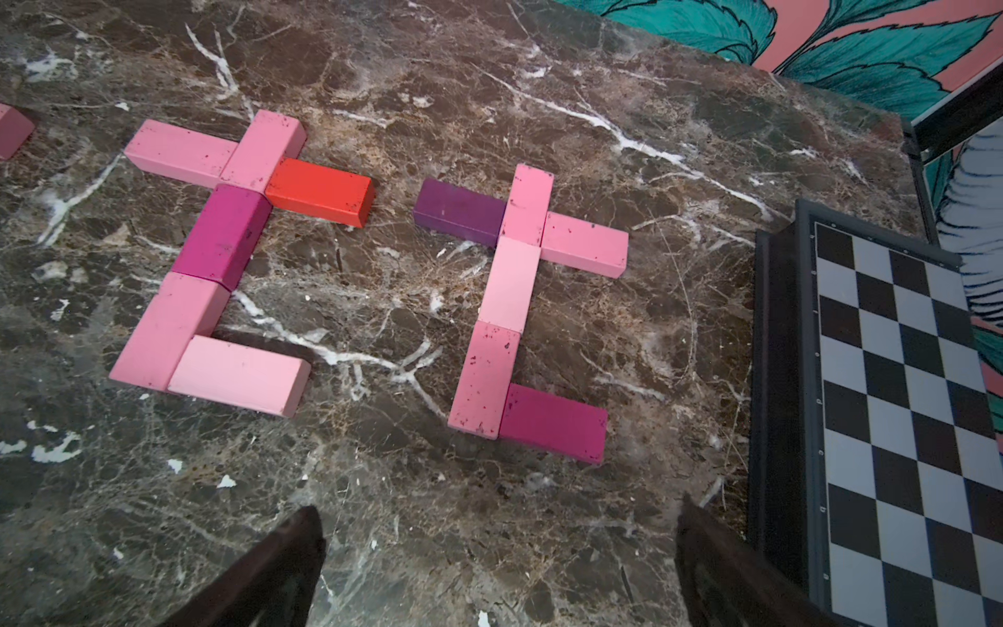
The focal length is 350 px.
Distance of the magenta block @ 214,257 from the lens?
20.6 centimetres.
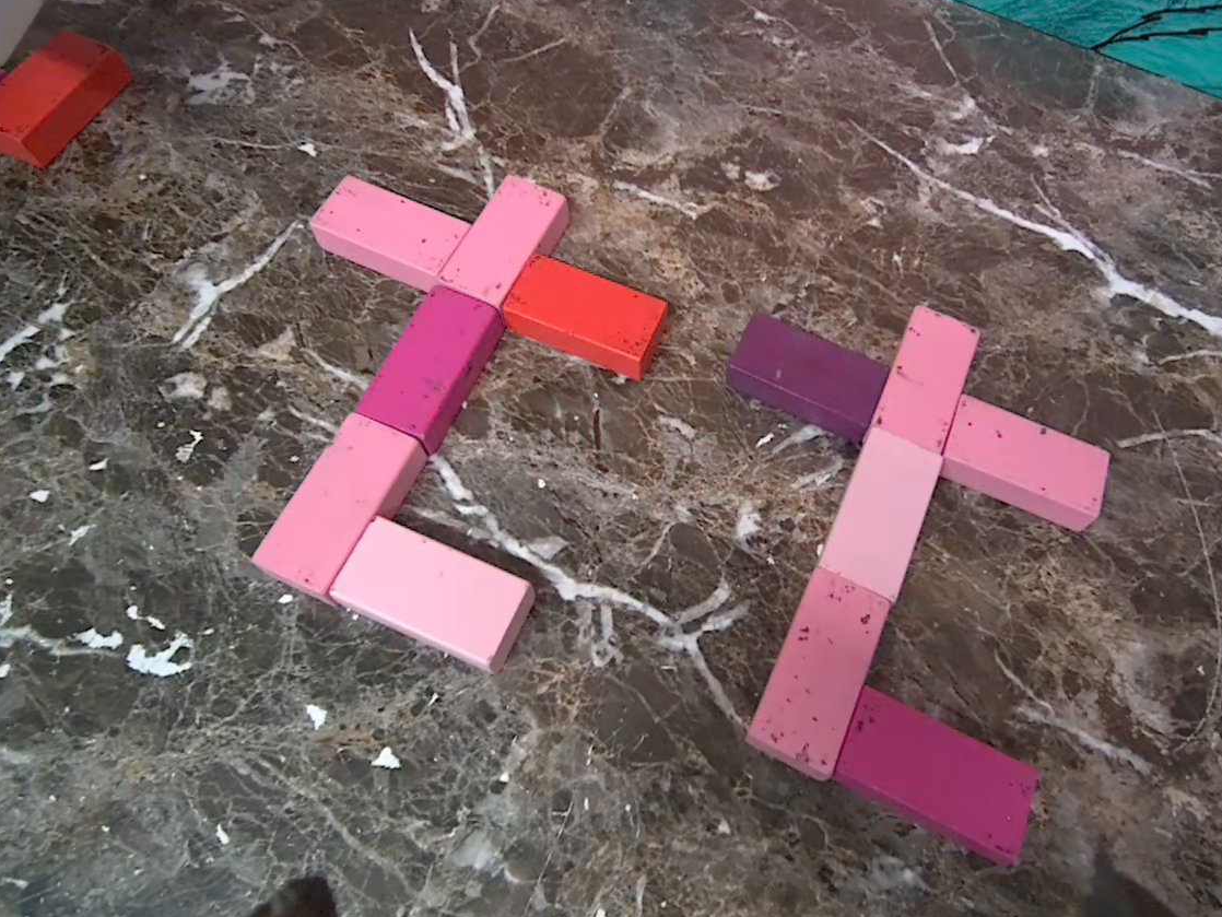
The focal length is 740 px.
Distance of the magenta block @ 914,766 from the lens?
23.6 centimetres.
